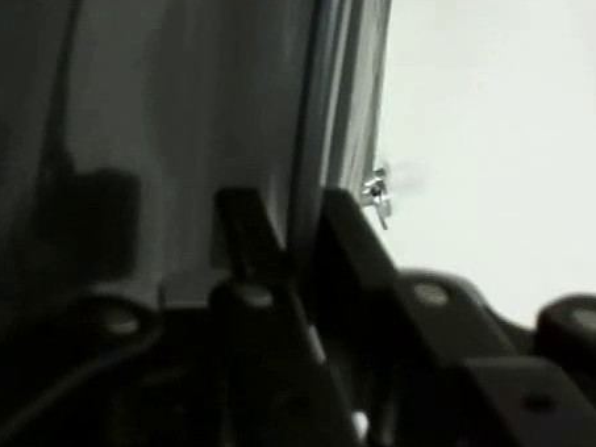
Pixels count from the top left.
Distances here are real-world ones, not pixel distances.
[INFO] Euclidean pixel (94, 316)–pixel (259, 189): 0.055 m
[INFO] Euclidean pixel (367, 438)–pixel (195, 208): 0.046 m
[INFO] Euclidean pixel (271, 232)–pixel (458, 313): 0.033 m
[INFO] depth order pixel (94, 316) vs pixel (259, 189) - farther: pixel (259, 189)
